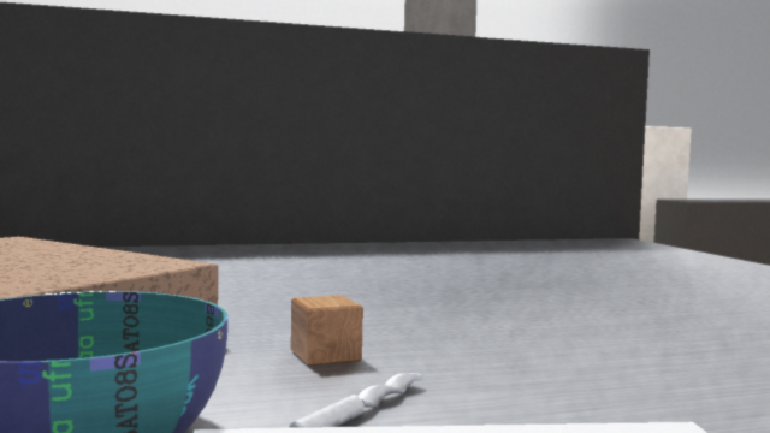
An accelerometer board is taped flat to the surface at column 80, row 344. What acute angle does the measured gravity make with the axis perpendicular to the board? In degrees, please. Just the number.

72

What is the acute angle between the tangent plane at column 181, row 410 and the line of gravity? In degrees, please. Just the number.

22

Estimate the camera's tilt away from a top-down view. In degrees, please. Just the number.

85

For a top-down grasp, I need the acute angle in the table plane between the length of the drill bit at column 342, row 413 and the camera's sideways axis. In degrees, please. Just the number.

57

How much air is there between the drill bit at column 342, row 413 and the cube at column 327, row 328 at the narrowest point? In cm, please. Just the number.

4.2

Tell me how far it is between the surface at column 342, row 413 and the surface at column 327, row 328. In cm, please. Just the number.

8.6

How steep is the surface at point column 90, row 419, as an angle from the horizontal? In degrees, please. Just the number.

75

